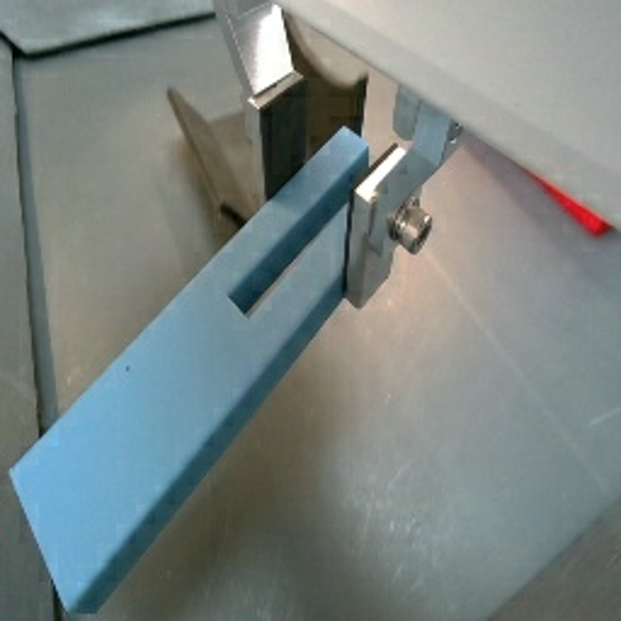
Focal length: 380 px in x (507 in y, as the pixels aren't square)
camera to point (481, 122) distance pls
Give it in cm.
6.7 centimetres
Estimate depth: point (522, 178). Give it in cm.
31.3 centimetres
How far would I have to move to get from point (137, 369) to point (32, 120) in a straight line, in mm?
324 millimetres
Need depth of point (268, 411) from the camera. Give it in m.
0.209 metres
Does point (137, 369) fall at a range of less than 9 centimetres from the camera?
Nope
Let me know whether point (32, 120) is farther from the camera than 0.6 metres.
Nope
